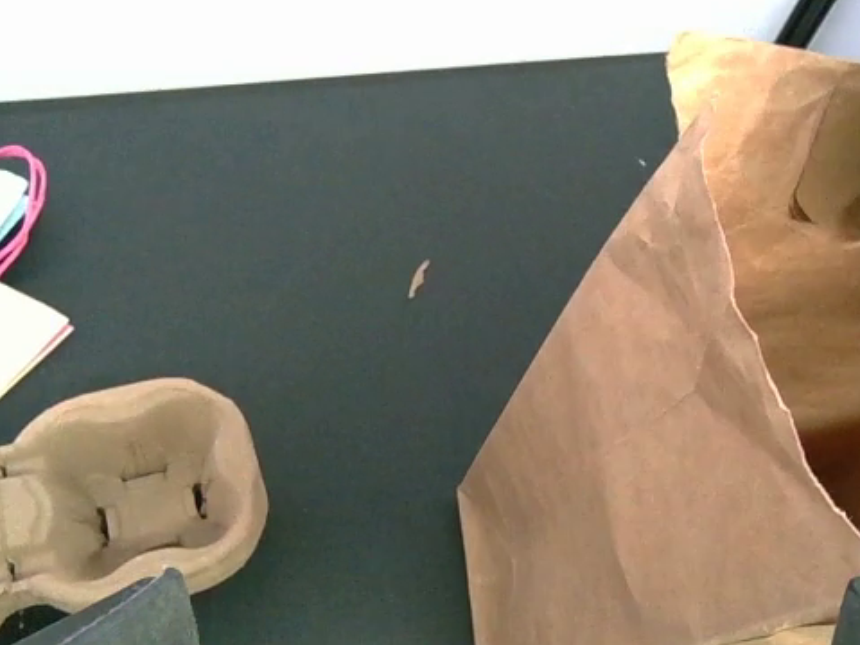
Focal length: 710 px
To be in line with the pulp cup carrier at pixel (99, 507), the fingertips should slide 0.213 metres left.
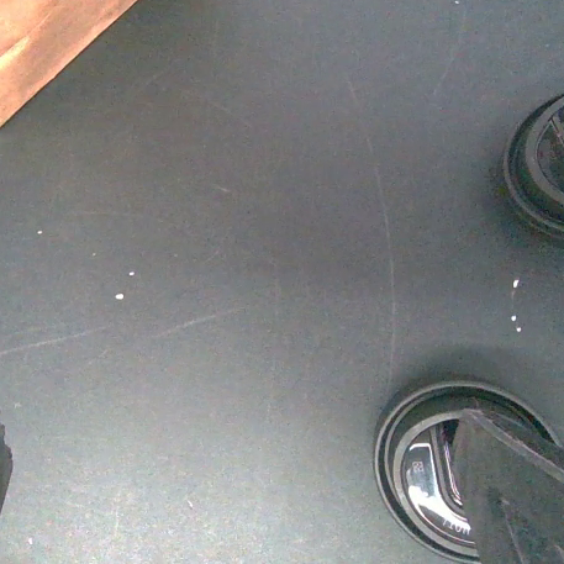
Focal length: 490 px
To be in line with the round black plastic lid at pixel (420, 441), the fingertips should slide 0.095 metres right.
